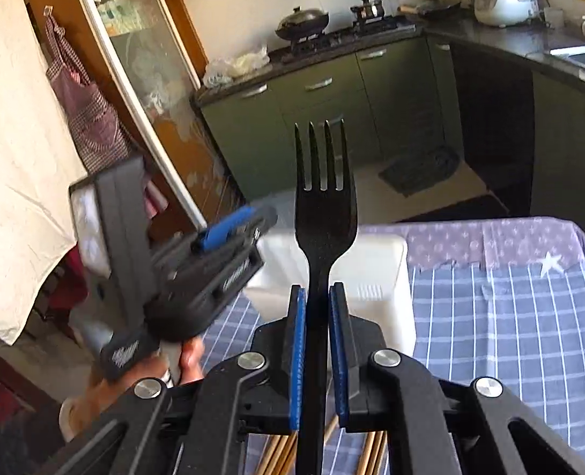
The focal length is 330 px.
**Question:** quick q: pixel 499,147 under 70 centimeters from the cam? Format: JSON
**Answer:** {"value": false}

**Question:** Pixel 583,305 and pixel 224,276: which one is nearer to the camera? Format: JSON
**Answer:** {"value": "pixel 224,276"}

**Question:** Which of these is closer to the viewer: pixel 369,223 or pixel 225,392? Format: JSON
**Answer:** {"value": "pixel 225,392"}

**Question:** How far off is pixel 427,177 from whoever took this picture in centimeters? Format: JSON
**Answer:** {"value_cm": 170.7}

**Question:** Compute the depth of pixel 438,101 in camera coordinates. Use centimeters. Format: JSON
**Answer:** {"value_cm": 161.8}

